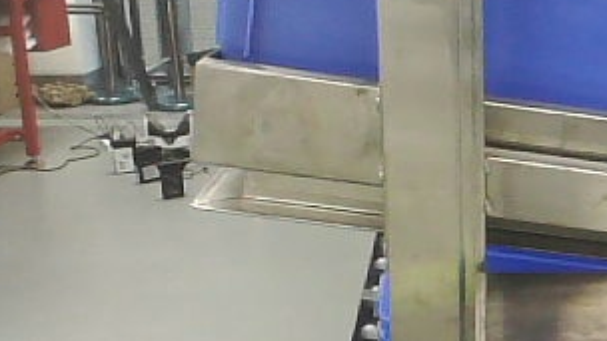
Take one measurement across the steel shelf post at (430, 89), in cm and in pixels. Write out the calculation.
Real size ≈ 6.0 cm
Endpoints: (383, 90), (483, 89)
Size in the image = √((483 - 383)² + (90 - 89)²) = 100 px
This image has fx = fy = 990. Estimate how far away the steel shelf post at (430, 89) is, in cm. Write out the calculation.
Distance = focal length · real size / size in the image = 990 · 6.0 / 100 = 59.4 cm
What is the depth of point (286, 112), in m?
0.644
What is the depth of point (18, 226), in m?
2.869
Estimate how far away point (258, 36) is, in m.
0.678
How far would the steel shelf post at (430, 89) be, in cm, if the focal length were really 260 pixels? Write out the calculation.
Distance = focal length · real size / size in the image = 260 · 6.0 / 100 = 15.6 cm
